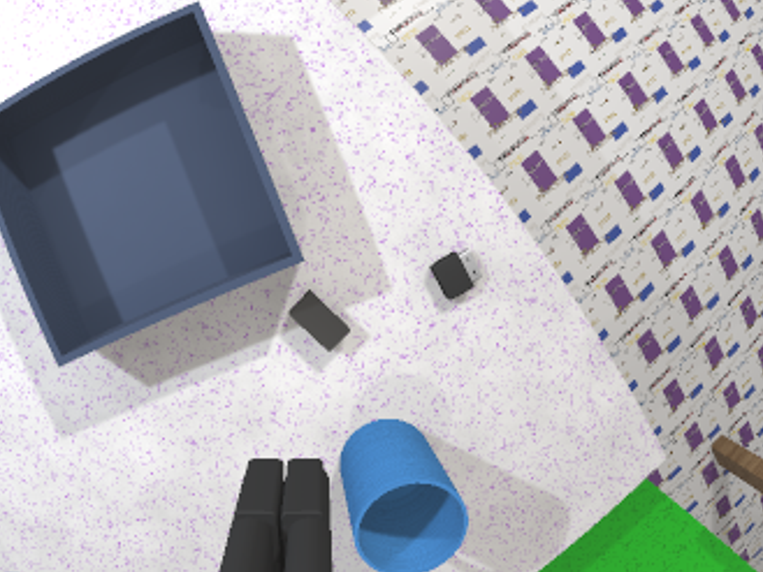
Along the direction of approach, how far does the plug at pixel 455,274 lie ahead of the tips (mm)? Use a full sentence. Measured along the approach axis, the fingertips are short of the plug at pixel 455,274 by 268 mm.
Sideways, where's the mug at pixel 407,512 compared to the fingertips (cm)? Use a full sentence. Taken left-right from the claw, the mug at pixel 407,512 is located 8.2 cm to the right.
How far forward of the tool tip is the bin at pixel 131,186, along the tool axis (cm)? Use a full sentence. Only counting the approach direction, the bin at pixel 131,186 is forward of the fingertip plane by 26.6 cm.
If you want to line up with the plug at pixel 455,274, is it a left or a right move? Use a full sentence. Aligning the TCP with the plug at pixel 455,274 requires a shift to the right.
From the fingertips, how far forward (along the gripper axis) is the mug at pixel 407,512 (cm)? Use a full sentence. Ignoring sideways offset, the mug at pixel 407,512 is ahead of the fingertips along the tool axis by 24.3 cm.
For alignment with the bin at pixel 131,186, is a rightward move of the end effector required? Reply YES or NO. NO
